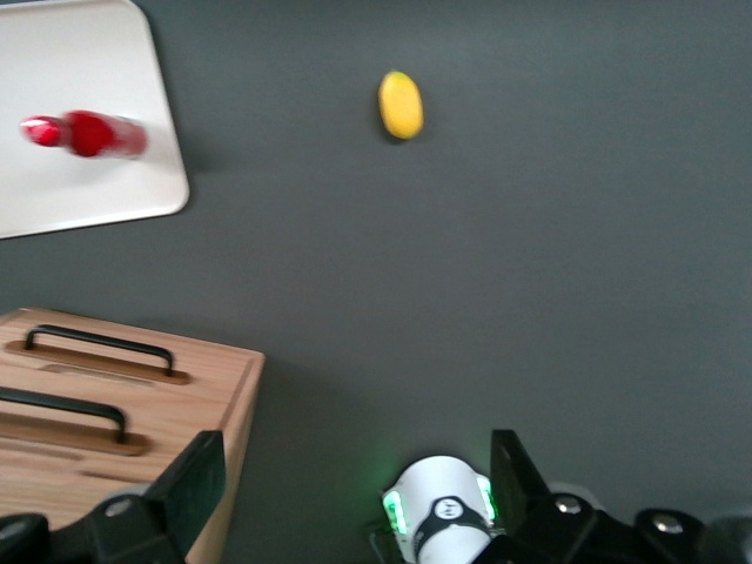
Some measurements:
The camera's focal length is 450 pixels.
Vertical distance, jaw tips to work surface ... 51.5 cm.
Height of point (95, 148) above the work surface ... 13.3 cm.
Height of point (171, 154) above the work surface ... 0.0 cm.
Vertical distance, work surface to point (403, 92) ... 4.1 cm.
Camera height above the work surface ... 65.1 cm.
